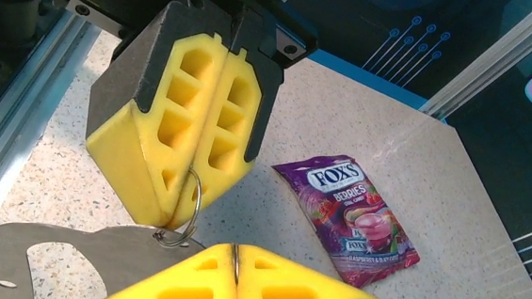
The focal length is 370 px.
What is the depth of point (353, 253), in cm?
39.0
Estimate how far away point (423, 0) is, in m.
0.664
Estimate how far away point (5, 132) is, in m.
0.332
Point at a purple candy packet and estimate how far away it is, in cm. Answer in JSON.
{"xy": [361, 235], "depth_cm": 40.5}
